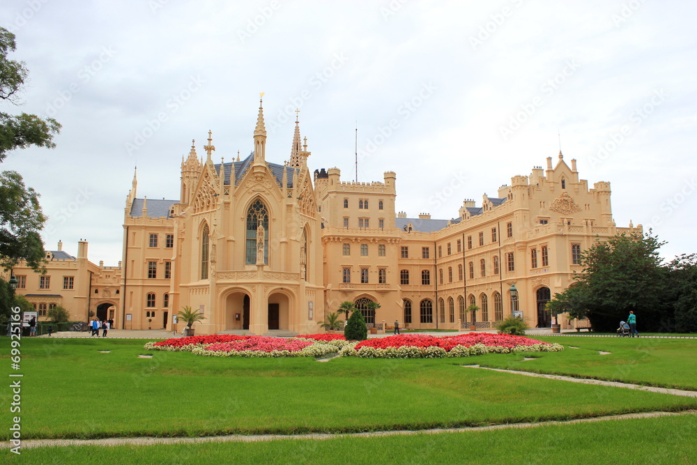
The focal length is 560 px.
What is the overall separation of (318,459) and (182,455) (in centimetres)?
192

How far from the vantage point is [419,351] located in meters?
21.9

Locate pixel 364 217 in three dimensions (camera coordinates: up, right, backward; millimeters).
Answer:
(1778, 1818, -64812)

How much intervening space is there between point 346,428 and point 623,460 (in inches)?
168

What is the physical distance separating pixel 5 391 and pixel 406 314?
56712 millimetres

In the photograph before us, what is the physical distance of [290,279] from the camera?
44844 millimetres

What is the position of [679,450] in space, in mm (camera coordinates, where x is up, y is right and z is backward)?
(-3021, 4594, -7766)

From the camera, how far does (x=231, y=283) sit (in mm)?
43469

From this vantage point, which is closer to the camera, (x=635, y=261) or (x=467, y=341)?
(x=467, y=341)

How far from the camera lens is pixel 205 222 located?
4738 cm

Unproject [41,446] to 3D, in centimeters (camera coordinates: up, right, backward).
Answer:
(-317, -455, -828)

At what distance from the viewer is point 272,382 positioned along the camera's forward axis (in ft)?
52.4

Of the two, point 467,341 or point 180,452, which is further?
point 467,341

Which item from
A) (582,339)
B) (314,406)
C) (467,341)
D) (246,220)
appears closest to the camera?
(314,406)

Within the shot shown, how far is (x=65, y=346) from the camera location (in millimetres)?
26766

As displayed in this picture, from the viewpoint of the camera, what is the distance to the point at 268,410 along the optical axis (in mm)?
11234

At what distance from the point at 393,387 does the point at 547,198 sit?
141 ft

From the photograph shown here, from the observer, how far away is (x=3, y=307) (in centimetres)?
2838

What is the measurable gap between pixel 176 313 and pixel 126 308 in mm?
15226

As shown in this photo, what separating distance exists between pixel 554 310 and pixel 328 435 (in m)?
36.9

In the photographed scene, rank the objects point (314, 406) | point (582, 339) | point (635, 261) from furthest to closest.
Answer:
1. point (635, 261)
2. point (582, 339)
3. point (314, 406)

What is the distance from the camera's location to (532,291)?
51094mm

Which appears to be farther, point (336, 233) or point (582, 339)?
point (336, 233)
